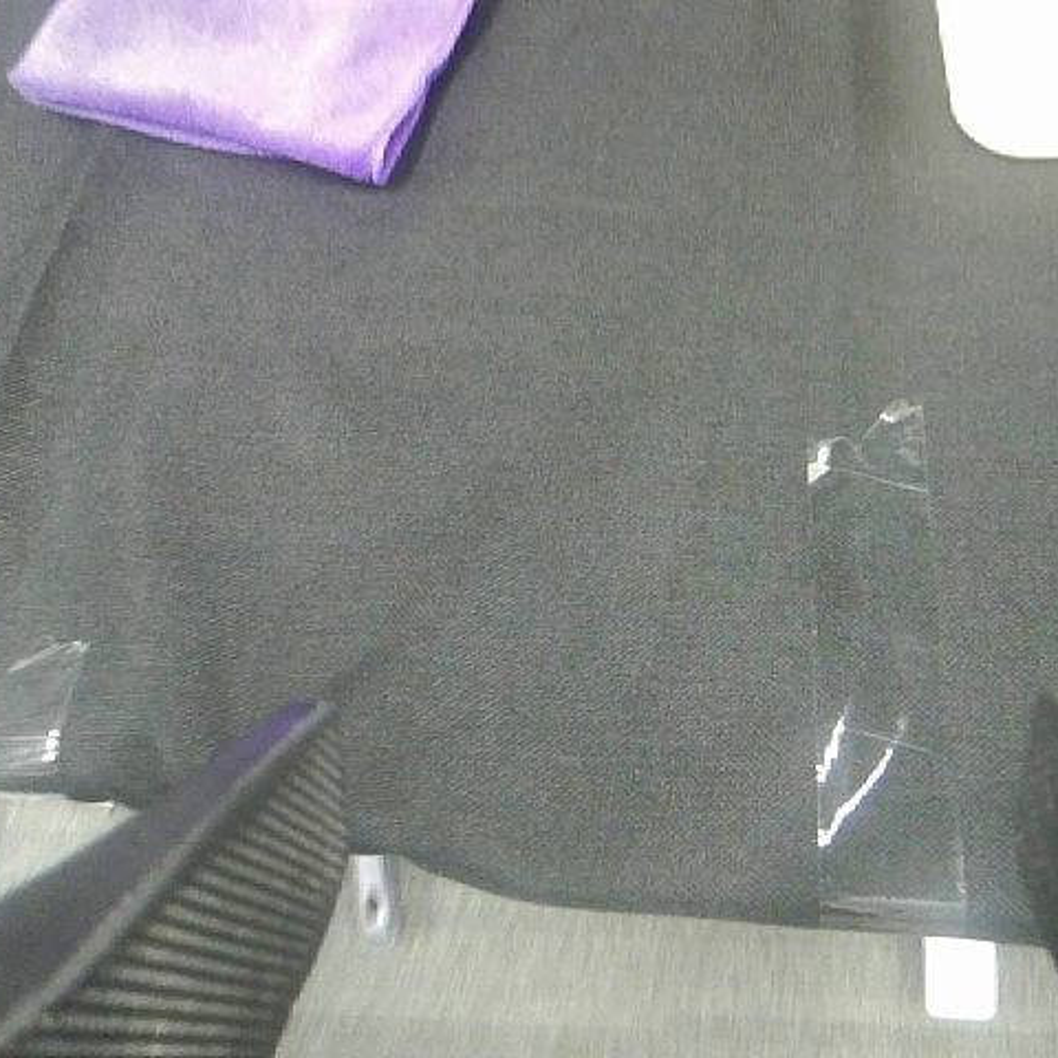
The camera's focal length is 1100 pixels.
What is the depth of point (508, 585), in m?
0.40
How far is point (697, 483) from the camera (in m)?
0.41
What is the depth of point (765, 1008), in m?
0.34
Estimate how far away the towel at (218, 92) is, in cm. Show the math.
Physical size ≈ 18.7 cm
Edges: (20, 92), (428, 92)
Apparent size = 428 - 20 = 408 px
Distance from the camera = focal length × physical size / apparent size = 1100 × 18.7 / 408 = 50.4 cm
